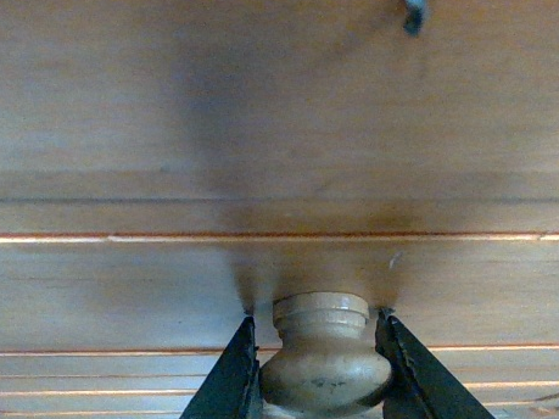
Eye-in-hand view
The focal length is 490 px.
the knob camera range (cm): 8
